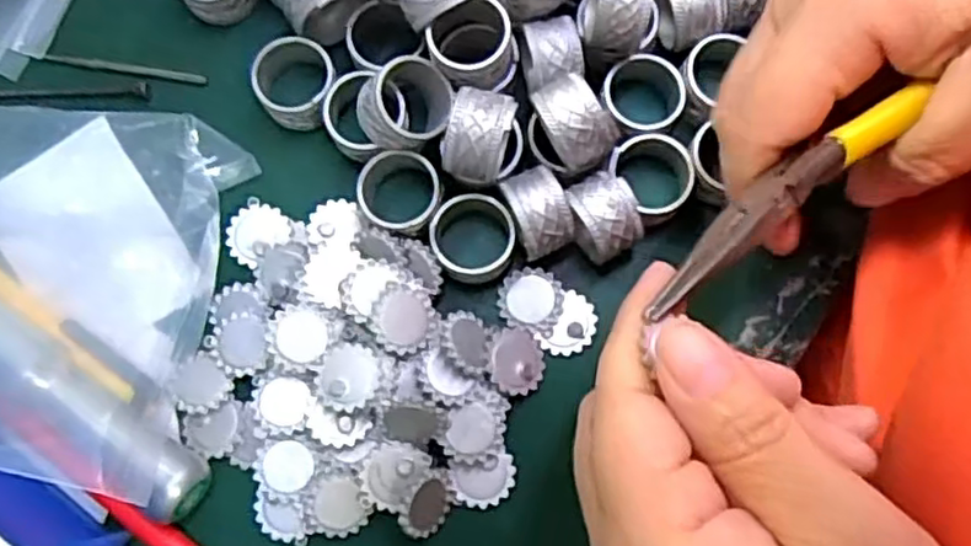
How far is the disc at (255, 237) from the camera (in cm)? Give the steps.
Endpoints: (231, 257), (279, 208)
Physical span: about 2.3 cm
Apparent span = sqrt((279 - 231)^2 + (257 - 208)^2) = 69 px
Focal length: about 830 px
Depth = focal length * physical span / apparent span = 830 * 2.3 / 69 = 27.7 cm
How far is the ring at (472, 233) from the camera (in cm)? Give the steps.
Endpoints: (472, 193), (472, 284)
Physical span: about 3.0 cm
Apparent span = 284 - 193 = 91 px
Depth = focal length * physical span / apparent span = 830 * 3.0 / 91 = 27.4 cm
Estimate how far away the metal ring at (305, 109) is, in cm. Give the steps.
Endpoints: (292, 36), (293, 130)
Physical span: about 3.2 cm
Apparent span = sqrt((293 - 292)^2 + (130 - 36)^2) = 94 px
Depth = focal length * physical span / apparent span = 830 * 3.2 / 94 = 28.3 cm
